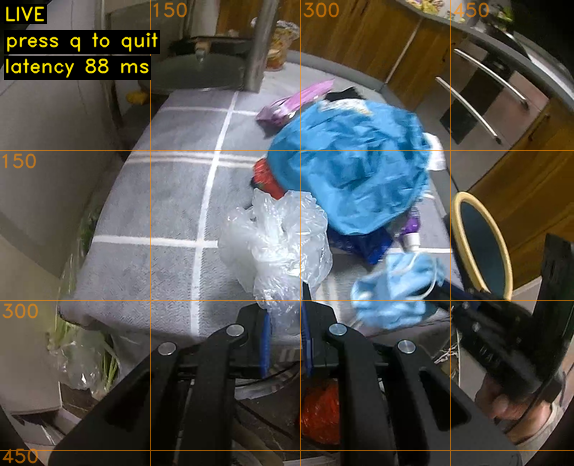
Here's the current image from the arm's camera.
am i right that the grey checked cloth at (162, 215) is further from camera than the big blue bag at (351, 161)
yes

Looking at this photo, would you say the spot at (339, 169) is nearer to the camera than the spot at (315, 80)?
yes

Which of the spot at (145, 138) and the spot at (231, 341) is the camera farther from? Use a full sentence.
Between the spot at (145, 138) and the spot at (231, 341), the object deeper in the scene is the spot at (145, 138).

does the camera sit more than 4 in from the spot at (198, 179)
yes

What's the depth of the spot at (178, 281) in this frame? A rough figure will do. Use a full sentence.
The camera sees the spot at (178, 281) at a depth of 7 in.

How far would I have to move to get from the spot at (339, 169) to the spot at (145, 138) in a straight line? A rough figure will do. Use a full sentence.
As the crow flies, the spot at (339, 169) to the spot at (145, 138) is 10 in.

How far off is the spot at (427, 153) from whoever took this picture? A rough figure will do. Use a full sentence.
The spot at (427, 153) sits 7 in from the camera.

